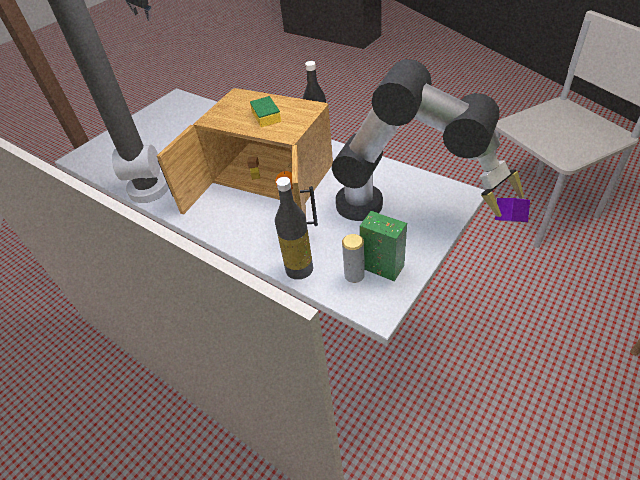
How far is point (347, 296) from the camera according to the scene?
45.73 inches

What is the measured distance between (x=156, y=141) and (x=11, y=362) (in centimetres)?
116.0

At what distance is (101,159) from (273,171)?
671 millimetres

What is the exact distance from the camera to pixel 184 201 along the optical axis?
141.7 centimetres

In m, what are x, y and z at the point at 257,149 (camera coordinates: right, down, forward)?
(-0.221, -0.319, 1.624)

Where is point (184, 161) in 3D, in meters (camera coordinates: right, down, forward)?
(-0.404, -0.234, 1.371)

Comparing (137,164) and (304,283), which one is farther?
(137,164)

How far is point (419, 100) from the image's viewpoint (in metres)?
1.025

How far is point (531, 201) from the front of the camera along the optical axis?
7.779 ft

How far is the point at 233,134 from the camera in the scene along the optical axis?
1328mm

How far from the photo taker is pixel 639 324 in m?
1.833

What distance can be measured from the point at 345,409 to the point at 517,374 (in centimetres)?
66.2

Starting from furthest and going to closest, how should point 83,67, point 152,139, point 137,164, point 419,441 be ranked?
point 152,139, point 419,441, point 137,164, point 83,67

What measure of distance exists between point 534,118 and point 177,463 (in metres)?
2.041

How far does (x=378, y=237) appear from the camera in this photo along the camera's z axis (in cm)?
109.8

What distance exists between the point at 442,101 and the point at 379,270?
435 millimetres

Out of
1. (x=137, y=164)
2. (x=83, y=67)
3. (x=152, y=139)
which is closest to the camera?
(x=83, y=67)

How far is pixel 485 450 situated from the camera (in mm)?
1558

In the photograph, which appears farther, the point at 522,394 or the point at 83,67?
the point at 522,394

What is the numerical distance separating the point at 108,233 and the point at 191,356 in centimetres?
44.7

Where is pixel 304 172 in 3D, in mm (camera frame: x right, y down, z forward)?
(-46, -199, 1359)

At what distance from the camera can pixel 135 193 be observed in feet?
4.834

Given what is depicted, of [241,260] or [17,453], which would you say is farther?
[17,453]
